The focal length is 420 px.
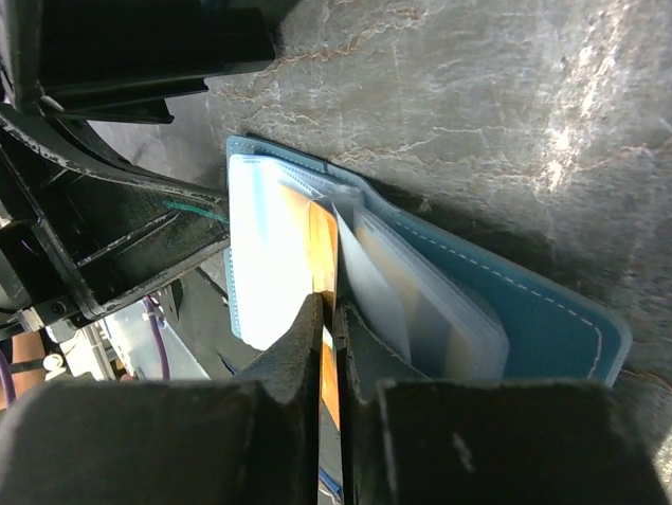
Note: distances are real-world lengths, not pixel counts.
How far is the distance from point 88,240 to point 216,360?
15.9 cm

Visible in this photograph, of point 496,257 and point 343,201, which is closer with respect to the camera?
point 496,257

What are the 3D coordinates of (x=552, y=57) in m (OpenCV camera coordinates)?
(0.043, -0.038, 0.082)

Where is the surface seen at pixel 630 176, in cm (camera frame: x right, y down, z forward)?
(5.6, -1.5, 7.9)

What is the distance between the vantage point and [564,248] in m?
0.093

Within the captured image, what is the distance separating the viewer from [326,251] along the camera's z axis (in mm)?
133

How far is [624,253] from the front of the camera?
0.276ft

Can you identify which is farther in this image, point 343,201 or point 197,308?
point 197,308

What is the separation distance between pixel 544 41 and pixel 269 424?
3.41 inches

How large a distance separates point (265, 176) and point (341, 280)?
5.7 cm

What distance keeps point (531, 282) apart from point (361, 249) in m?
0.047

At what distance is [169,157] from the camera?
0.850 ft

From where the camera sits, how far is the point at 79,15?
0.097 m

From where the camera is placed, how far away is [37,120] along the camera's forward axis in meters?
0.187

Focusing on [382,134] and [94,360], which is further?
[94,360]

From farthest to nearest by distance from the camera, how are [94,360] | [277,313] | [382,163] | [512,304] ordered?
1. [94,360]
2. [277,313]
3. [382,163]
4. [512,304]

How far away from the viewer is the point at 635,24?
7.1cm

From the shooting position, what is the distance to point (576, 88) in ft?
0.264

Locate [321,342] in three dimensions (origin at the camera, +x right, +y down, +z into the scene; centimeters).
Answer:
(-0.4, 2.1, 9.9)

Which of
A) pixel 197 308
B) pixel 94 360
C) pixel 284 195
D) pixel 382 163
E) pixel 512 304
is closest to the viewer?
pixel 512 304

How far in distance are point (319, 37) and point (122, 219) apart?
12.1cm

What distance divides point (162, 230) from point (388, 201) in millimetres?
110

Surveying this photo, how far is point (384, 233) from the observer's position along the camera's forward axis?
0.120 m
